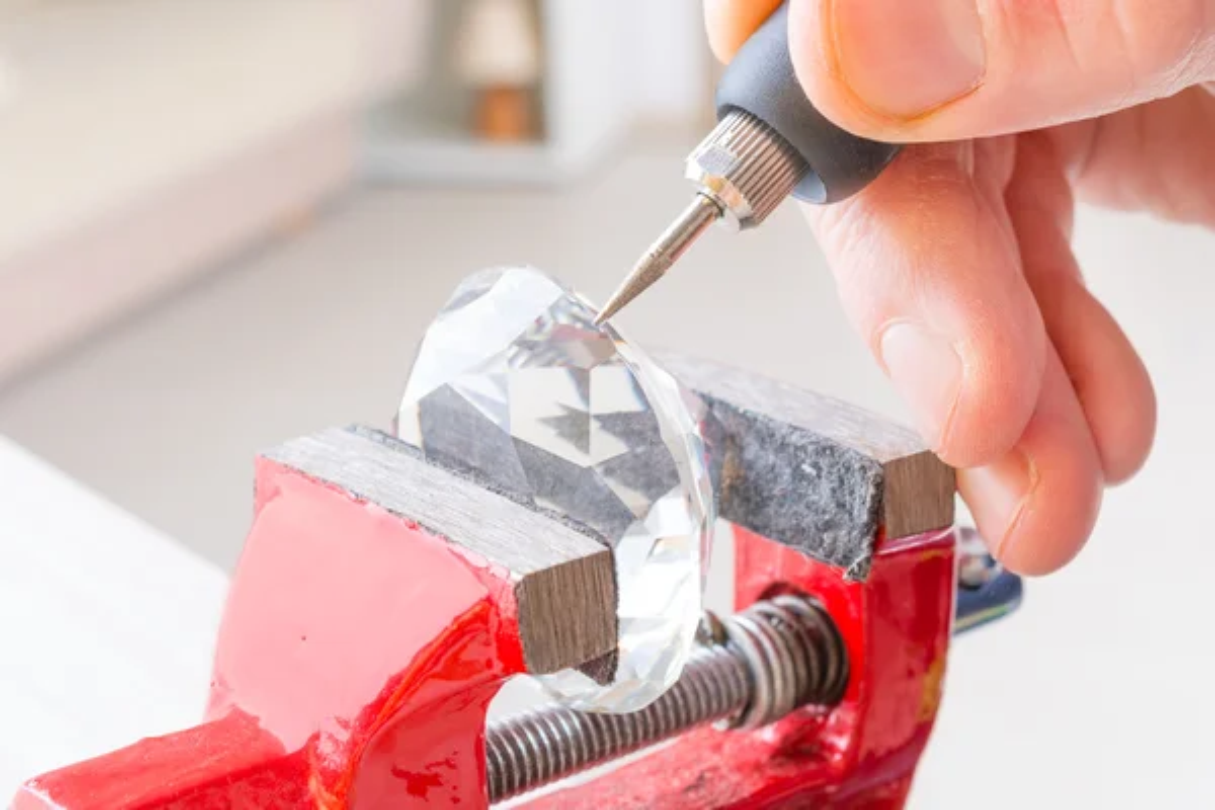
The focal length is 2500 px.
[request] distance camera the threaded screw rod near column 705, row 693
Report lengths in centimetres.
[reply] I'd say 29.7 centimetres.
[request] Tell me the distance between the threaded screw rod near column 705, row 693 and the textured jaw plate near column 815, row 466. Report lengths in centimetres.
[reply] It comes to 3.0 centimetres.
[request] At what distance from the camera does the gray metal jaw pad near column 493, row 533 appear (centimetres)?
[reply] 26.5 centimetres or so.
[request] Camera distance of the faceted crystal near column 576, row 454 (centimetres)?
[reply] Estimated at 28.2 centimetres.
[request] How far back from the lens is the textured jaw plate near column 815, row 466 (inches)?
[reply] 11.5 inches or so.
